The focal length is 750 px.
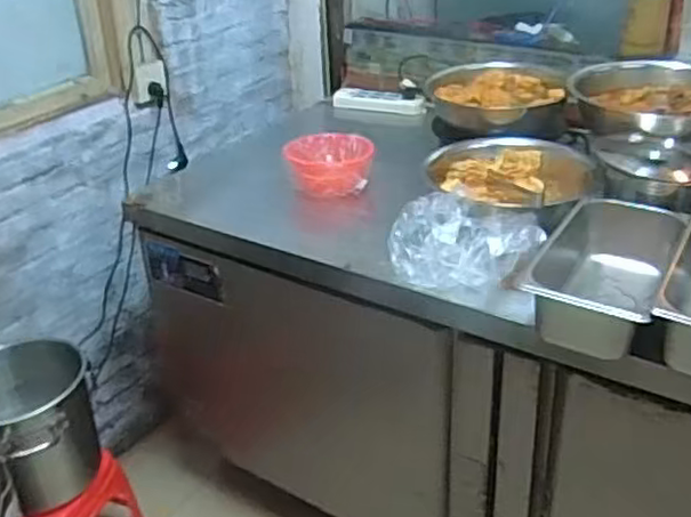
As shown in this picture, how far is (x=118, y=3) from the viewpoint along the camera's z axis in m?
1.681

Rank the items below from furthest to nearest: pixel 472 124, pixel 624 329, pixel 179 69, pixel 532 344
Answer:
pixel 179 69 > pixel 472 124 > pixel 532 344 > pixel 624 329

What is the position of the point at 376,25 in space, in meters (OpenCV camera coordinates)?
(0.084, -0.635, 2.012)

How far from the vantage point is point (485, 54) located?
6.079 ft

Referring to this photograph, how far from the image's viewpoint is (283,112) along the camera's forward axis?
218.8 cm

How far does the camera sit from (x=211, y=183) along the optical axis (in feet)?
6.553

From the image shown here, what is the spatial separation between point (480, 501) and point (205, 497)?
2.605 ft

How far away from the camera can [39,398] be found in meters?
1.485

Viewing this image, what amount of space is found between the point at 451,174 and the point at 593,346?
0.503 metres

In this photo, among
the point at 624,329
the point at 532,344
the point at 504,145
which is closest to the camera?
the point at 624,329

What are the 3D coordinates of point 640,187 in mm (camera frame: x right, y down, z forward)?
(491, -119, 1248)

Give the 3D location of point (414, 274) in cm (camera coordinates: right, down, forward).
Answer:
(10.6, 2.4, 116.6)

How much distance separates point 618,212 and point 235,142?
1158 mm

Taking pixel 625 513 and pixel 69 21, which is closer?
pixel 625 513

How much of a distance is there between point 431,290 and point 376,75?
103.8 cm

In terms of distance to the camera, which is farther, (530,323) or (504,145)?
(504,145)

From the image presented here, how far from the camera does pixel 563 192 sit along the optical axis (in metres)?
1.456

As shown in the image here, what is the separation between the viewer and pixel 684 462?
1.115m

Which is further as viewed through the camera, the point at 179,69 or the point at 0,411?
the point at 179,69

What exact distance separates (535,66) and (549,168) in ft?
1.193

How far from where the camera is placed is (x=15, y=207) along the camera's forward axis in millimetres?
1505

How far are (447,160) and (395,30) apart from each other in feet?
2.314

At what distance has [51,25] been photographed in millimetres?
1616
